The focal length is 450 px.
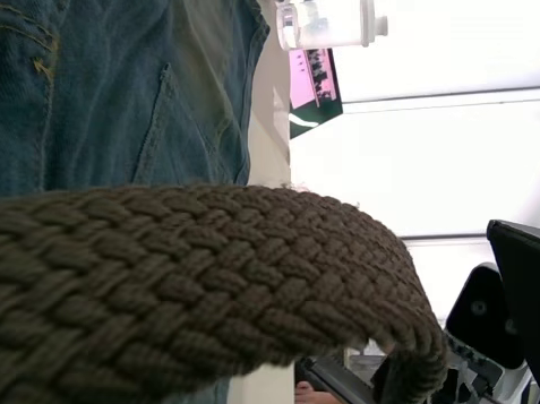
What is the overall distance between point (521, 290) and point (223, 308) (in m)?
0.062

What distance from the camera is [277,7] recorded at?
624 mm

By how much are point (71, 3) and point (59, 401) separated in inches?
7.29

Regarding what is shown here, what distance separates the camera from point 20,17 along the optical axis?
16.3 cm

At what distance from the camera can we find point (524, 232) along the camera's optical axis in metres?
0.083

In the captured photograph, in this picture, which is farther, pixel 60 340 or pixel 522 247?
pixel 522 247

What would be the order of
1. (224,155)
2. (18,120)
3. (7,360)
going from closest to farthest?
(7,360) → (18,120) → (224,155)

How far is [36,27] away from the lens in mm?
170

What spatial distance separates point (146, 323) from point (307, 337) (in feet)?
0.062

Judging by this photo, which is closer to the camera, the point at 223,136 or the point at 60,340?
the point at 60,340

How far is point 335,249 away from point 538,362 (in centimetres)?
4.9

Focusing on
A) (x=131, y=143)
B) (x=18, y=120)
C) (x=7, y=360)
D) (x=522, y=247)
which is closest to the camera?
(x=7, y=360)

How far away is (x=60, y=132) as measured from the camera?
7.18 inches

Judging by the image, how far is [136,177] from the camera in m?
0.243

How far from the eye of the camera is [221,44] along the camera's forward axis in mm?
395

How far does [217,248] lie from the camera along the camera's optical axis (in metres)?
0.057

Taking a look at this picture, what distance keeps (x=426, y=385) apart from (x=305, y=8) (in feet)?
2.087

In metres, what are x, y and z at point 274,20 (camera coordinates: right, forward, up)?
(0.005, 0.602, 0.244)

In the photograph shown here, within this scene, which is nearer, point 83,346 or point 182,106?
point 83,346

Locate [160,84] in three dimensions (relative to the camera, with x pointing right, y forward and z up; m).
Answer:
(-0.065, 0.271, 0.070)

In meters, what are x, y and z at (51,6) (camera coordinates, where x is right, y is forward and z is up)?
(-0.084, 0.178, 0.075)

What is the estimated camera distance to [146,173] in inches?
10.05

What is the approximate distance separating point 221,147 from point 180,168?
0.266ft
